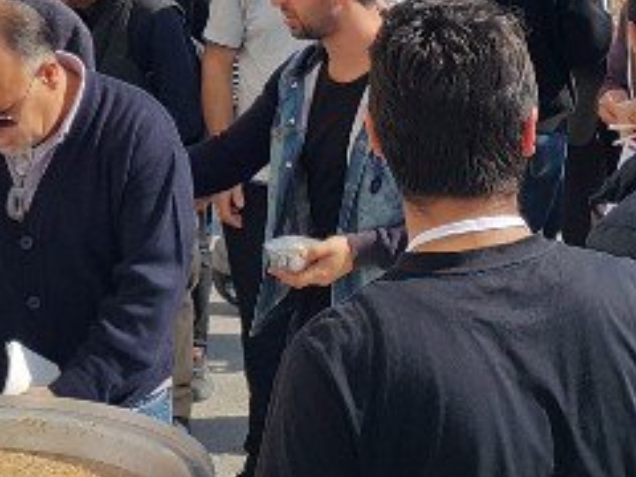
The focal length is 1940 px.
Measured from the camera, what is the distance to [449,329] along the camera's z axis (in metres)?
2.33

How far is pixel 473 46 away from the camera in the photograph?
2428 mm

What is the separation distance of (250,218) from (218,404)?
4.01 ft

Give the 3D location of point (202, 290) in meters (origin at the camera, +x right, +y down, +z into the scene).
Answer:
(-0.42, 0.19, 7.03)

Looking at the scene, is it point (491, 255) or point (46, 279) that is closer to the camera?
point (491, 255)

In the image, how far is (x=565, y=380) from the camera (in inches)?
93.5

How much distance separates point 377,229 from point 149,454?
1530 millimetres

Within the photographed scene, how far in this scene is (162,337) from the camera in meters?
3.98

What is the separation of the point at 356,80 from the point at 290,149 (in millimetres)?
265

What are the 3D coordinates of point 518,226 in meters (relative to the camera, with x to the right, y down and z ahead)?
(0.25, -0.02, 2.42)

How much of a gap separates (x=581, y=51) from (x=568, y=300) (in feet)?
14.5

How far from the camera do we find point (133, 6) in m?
6.25

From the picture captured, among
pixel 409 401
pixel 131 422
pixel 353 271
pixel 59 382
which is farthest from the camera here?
pixel 353 271

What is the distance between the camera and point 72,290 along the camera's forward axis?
405cm

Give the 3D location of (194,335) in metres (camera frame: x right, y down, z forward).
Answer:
(-0.45, 0.35, 7.08)

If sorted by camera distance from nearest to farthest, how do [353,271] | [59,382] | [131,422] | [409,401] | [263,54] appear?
[409,401]
[131,422]
[59,382]
[353,271]
[263,54]

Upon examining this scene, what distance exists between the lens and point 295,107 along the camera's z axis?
4972 mm

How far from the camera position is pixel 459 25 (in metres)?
2.45

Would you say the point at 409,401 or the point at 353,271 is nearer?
the point at 409,401

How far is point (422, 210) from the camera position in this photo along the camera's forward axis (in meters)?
2.42

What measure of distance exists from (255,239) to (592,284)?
12.7ft

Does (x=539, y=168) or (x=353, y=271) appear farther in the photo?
(x=539, y=168)

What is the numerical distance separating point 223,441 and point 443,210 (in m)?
4.48
